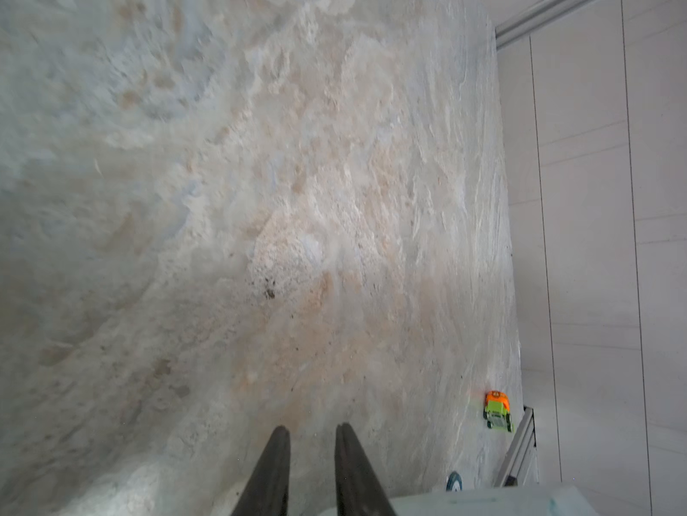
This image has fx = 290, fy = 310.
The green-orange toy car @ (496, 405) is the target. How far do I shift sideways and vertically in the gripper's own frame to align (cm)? right 25.7 cm / down 23.8 cm
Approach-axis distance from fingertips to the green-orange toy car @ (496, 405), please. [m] 0.212 m
